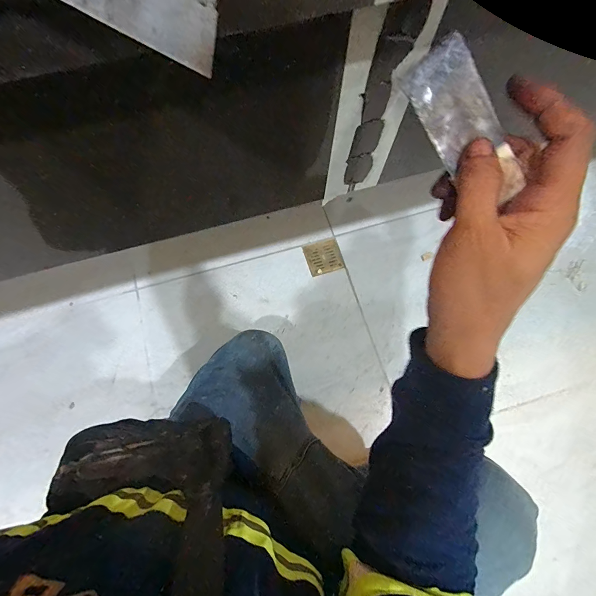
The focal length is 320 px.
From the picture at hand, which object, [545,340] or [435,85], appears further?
[545,340]

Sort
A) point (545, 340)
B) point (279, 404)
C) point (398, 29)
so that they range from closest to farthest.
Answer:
point (398, 29) < point (279, 404) < point (545, 340)

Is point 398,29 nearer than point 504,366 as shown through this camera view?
Yes

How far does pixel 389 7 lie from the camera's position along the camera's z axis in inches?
6.75

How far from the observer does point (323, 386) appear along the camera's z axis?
0.86 meters

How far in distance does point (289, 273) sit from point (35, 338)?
0.72 m

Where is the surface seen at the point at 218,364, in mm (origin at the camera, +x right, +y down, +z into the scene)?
(-154, 128, 626)

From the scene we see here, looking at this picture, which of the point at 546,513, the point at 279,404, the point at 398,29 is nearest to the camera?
the point at 398,29

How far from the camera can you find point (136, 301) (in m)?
0.92

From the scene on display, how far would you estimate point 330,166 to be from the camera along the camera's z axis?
0.924 feet

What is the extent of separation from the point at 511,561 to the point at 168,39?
0.48 metres

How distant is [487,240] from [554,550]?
1005 millimetres

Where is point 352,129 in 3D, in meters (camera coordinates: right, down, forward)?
(0.042, -0.129, 0.247)

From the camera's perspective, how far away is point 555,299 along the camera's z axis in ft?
3.13

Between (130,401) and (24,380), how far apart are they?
11.74 inches

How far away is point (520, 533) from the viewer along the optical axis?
0.32 m

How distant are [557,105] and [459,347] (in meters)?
0.14

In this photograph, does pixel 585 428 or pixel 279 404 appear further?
pixel 585 428

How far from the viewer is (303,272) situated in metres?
0.96

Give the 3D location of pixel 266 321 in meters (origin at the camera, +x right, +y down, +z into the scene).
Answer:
(-0.088, 0.067, 0.909)

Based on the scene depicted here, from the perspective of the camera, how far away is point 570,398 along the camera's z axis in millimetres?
834

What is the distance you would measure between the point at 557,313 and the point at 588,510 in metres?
0.50

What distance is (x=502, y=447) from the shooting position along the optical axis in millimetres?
864
